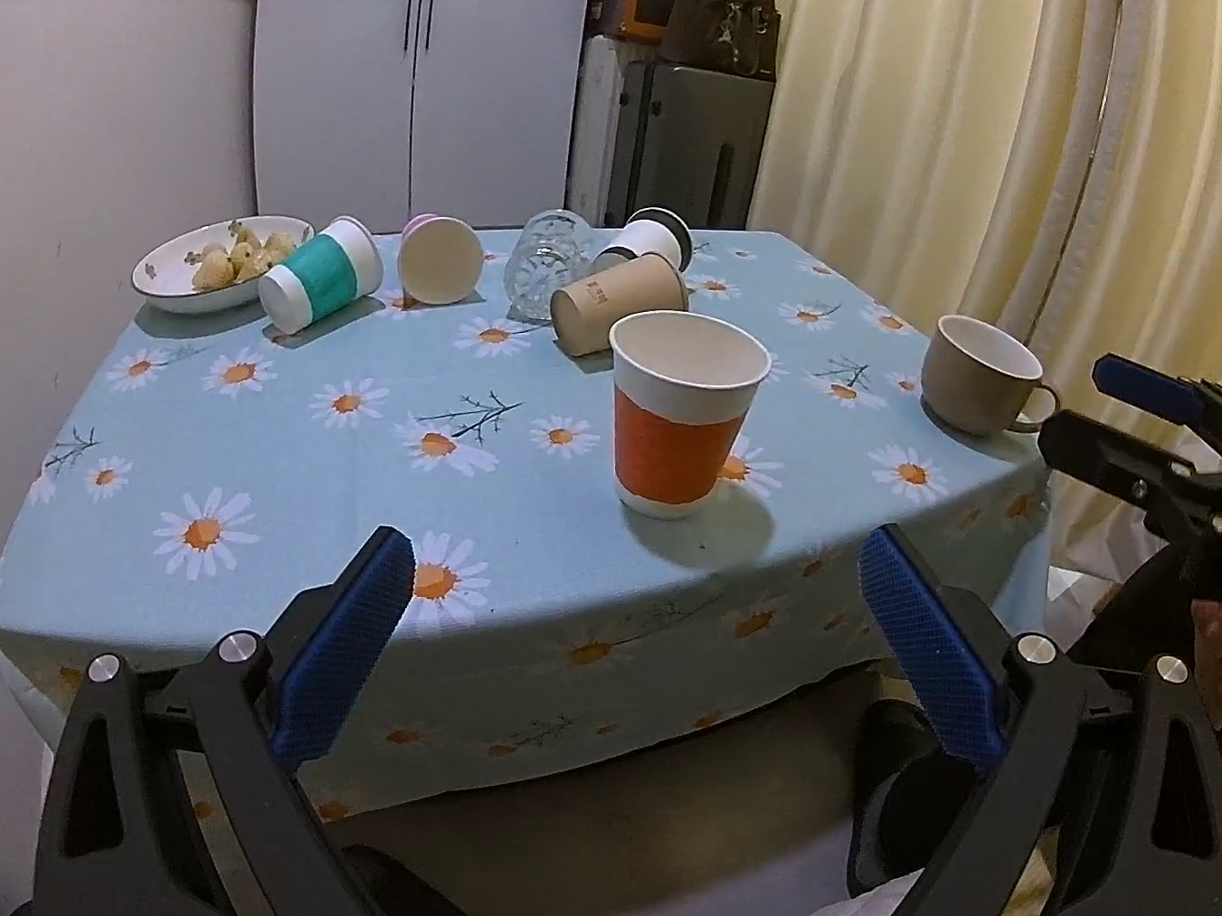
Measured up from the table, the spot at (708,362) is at 7.2 cm.
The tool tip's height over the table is 11.7 cm.
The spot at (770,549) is 0.0 cm above the table.
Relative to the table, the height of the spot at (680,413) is 7.4 cm.
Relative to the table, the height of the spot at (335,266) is 4.9 cm.
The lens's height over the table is 21.5 cm.
